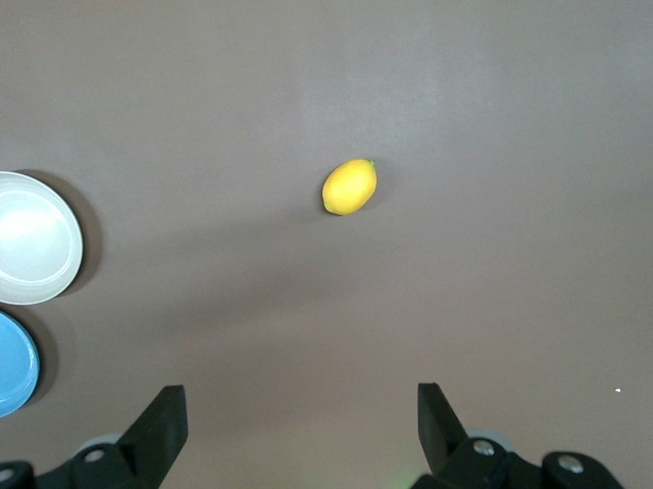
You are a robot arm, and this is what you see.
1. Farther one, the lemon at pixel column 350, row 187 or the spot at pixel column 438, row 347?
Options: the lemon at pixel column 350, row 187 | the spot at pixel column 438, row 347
the spot at pixel column 438, row 347
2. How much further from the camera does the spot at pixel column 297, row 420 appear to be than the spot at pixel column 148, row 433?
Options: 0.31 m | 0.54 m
0.54 m
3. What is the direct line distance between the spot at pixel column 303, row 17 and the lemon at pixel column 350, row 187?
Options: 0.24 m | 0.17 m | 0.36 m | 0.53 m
0.24 m
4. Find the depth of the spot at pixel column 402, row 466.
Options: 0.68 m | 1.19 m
0.68 m
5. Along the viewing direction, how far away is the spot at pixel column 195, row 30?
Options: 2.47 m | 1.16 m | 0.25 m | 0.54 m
0.54 m
